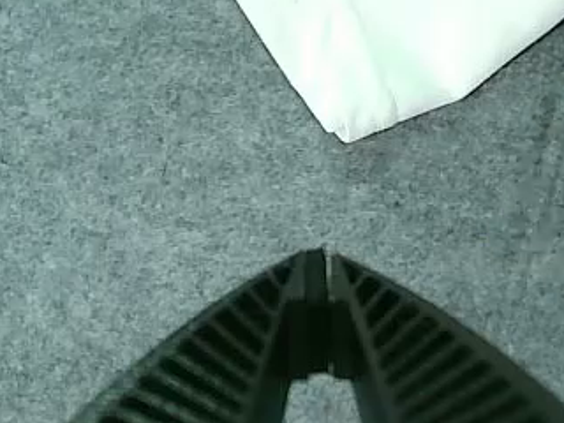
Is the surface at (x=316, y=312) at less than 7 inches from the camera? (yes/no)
yes
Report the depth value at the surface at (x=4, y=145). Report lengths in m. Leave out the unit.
0.349
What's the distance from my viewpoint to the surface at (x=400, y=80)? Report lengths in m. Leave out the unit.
0.285
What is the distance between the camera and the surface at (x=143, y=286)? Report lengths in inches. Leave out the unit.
12.6
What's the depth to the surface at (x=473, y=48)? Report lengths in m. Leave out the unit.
0.274
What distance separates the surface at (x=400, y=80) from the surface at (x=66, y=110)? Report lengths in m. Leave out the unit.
0.143
